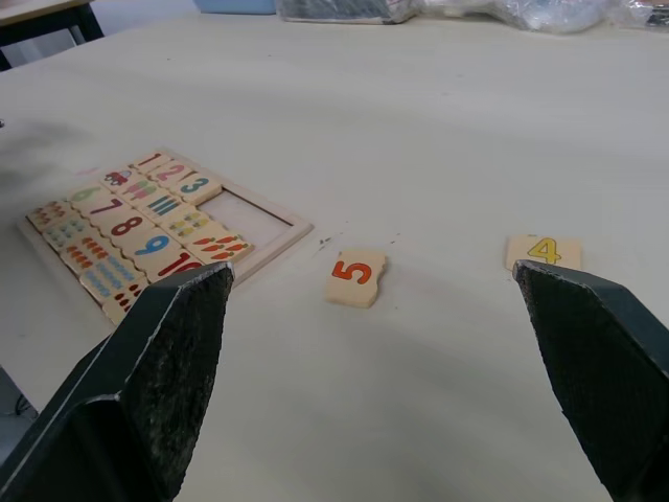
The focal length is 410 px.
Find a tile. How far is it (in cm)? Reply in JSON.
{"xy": [351, 287], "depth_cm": 21.0}
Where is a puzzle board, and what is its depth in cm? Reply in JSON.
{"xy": [157, 217], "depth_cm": 28.3}
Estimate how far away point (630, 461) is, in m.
0.063
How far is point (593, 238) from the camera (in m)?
0.212
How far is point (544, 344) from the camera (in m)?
0.089
